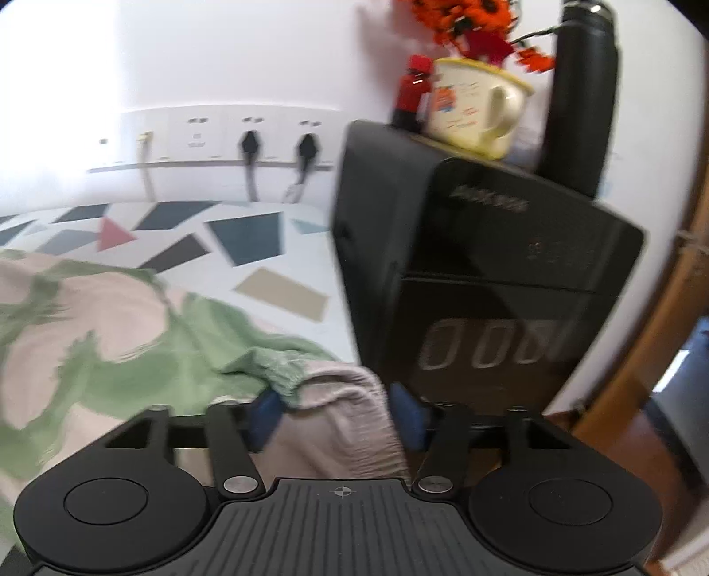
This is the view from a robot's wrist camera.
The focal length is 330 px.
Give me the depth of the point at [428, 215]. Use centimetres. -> 21.2 cm.
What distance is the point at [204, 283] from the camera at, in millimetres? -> 287 mm.
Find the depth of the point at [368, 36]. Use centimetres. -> 36.9 cm.
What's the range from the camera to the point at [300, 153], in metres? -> 0.456 m.
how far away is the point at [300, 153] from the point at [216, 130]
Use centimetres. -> 13.4 cm.
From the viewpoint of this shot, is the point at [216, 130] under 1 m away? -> Yep.
